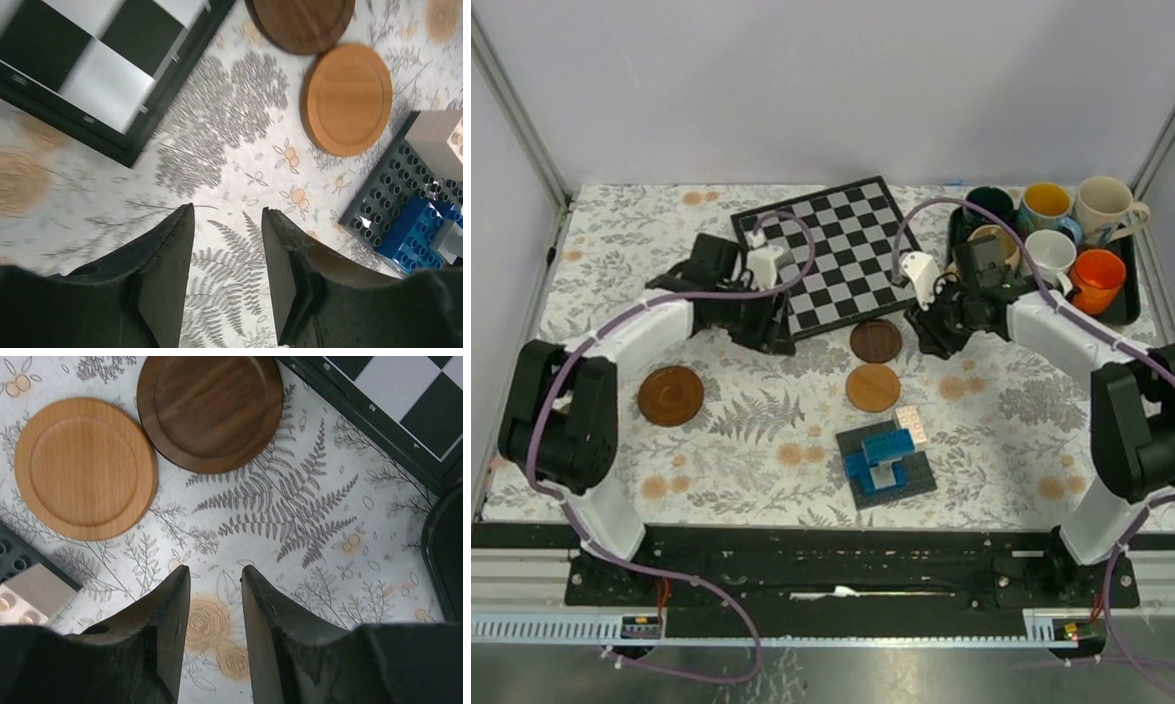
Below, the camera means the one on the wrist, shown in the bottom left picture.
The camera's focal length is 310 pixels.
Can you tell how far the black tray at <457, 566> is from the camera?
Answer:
Around 22.6 centimeters.
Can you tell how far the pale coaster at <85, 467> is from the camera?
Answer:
Around 19.5 centimeters.
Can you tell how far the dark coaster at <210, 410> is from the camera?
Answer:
Around 19.3 centimeters.
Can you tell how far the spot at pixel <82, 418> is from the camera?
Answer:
Around 18.9 centimeters.
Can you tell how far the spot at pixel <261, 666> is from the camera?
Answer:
Around 8.3 centimeters.
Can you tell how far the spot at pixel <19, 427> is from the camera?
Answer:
Around 19.4 centimeters.
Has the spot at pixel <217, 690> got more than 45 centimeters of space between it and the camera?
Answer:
Nope.
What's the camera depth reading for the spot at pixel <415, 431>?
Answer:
Approximately 18.9 centimeters.
